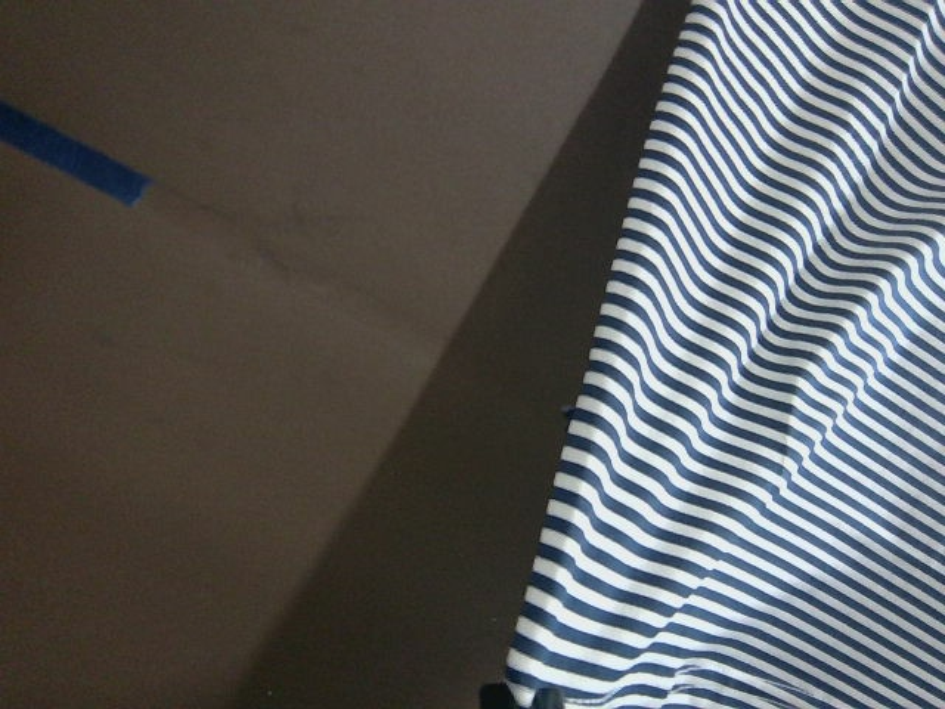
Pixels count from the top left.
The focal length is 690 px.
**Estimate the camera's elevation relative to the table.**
The camera is at 8.6 inches.

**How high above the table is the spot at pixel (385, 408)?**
Its height is 0.0 inches.

